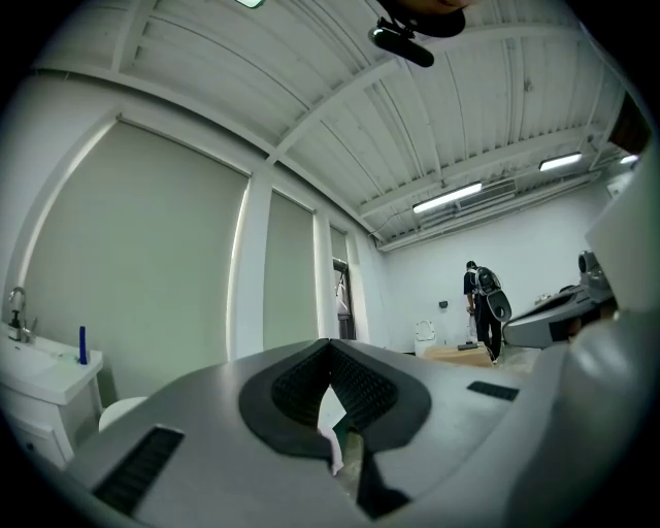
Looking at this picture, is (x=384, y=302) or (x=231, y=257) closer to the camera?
(x=231, y=257)

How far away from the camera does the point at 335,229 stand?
2.69 meters

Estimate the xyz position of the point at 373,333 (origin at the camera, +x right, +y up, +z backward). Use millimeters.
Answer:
(736, -1140, -2353)

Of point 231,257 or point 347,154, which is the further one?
point 347,154

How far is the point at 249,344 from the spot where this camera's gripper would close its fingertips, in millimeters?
1159

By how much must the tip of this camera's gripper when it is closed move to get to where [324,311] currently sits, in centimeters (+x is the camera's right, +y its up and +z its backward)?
(-5.7, -50.4, -163.4)

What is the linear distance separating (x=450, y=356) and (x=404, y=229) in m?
3.19

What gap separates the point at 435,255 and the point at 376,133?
9.171ft

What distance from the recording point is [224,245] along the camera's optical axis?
3.822 feet

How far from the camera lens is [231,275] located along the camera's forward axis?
44.78 inches

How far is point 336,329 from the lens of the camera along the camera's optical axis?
1.68m

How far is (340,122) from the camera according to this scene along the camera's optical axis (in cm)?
132.7

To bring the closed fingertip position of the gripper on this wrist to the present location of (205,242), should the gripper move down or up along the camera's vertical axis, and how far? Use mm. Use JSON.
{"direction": "up", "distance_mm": 219}

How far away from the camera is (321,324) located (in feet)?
5.67

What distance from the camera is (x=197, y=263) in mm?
961

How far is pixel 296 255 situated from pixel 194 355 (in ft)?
4.46

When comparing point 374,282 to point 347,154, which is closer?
point 347,154

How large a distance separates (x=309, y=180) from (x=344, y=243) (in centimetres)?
129.6

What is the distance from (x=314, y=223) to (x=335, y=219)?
1.476 ft

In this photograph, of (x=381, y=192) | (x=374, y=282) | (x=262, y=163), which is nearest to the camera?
(x=262, y=163)

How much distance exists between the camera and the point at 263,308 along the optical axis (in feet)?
4.27

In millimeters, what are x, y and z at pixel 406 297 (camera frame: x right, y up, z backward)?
(1755, -761, -3236)

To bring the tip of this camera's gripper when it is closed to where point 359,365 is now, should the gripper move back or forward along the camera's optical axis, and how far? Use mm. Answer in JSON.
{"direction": "back", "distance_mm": 36}

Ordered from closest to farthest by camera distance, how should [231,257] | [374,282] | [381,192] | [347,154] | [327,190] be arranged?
[231,257] < [347,154] < [327,190] < [381,192] < [374,282]

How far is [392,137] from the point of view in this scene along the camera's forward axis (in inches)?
58.63

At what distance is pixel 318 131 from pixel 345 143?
1.207ft

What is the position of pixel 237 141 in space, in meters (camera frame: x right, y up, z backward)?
(-0.952, 1.281, -1.243)
